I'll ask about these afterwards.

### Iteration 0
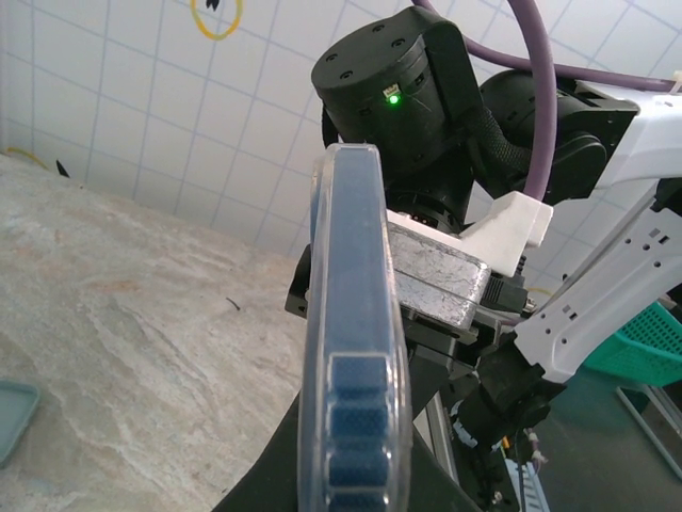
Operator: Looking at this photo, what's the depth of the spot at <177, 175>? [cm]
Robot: 69 centimetres

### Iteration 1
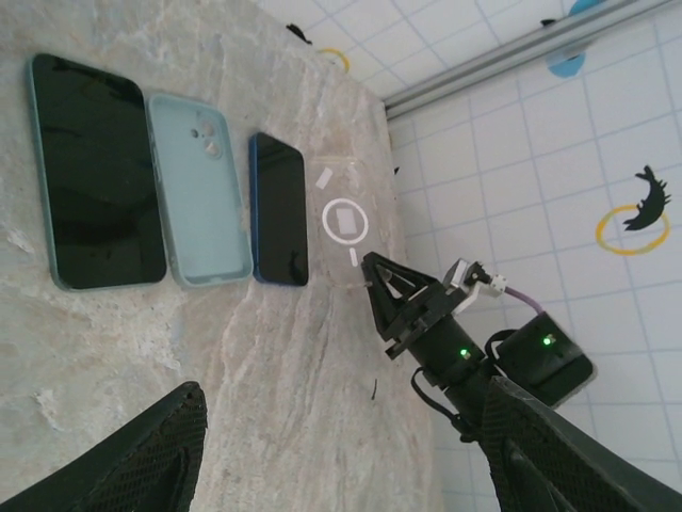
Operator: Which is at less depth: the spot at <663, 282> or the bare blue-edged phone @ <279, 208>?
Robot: the bare blue-edged phone @ <279, 208>
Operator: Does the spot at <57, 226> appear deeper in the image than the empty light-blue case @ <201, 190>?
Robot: nope
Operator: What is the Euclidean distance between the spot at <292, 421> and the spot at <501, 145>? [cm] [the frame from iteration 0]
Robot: 20 centimetres

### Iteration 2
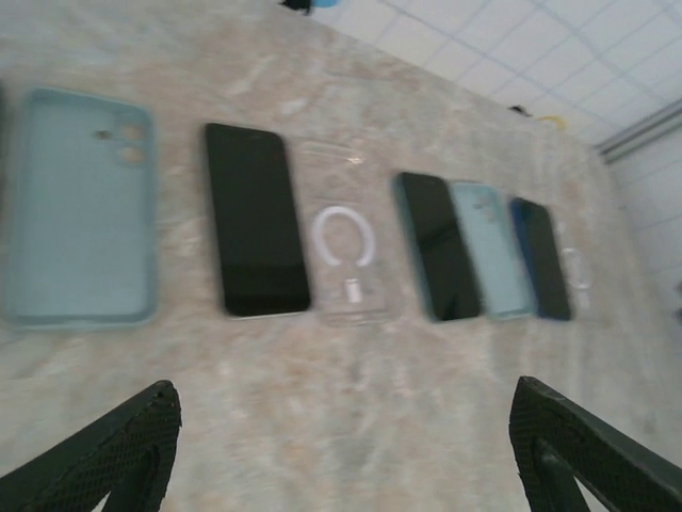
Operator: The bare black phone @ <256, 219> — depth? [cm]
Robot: 30 centimetres
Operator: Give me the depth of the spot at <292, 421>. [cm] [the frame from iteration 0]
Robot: 7 centimetres
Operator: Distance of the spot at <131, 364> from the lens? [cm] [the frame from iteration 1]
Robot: 27 centimetres
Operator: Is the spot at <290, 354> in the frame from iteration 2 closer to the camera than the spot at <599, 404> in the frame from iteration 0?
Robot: yep
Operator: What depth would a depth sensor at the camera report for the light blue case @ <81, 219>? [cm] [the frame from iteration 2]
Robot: 24 centimetres
